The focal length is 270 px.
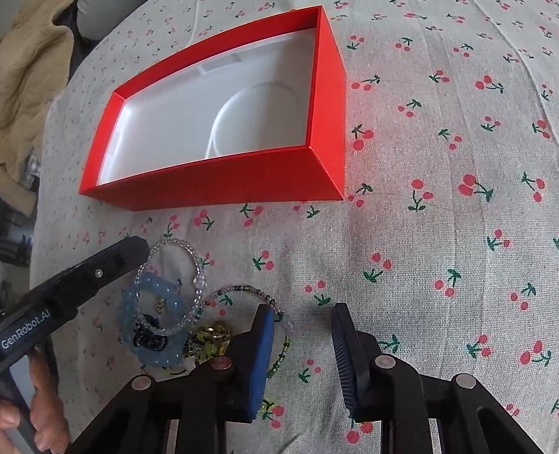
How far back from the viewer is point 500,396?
0.071 m

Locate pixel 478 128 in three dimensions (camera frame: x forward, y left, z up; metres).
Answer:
(0.108, -0.104, 0.055)

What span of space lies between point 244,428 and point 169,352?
70mm

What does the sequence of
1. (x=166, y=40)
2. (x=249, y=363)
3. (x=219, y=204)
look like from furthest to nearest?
1. (x=166, y=40)
2. (x=219, y=204)
3. (x=249, y=363)

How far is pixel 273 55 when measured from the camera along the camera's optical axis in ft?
0.417

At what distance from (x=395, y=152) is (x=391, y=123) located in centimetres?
1.9

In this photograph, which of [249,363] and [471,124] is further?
[471,124]

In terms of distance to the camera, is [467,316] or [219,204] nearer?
[467,316]

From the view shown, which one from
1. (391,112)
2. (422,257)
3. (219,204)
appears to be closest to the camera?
(422,257)

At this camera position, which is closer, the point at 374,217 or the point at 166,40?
the point at 374,217

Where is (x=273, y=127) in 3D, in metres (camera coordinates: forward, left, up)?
(0.124, 0.003, 0.048)

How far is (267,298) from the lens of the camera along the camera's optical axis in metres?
0.134

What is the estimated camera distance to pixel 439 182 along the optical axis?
113 millimetres

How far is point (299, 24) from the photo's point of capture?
116mm

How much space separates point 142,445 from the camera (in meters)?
0.043

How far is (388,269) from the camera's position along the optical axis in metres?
0.111

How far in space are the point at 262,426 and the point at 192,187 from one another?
132 mm

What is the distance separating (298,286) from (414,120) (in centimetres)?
10.9

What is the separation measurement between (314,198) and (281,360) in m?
0.084

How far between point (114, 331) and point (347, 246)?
0.196 metres

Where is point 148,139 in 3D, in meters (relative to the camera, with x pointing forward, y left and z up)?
(0.164, 0.091, 0.061)

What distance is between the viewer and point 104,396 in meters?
0.169

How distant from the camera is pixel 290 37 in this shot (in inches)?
4.81
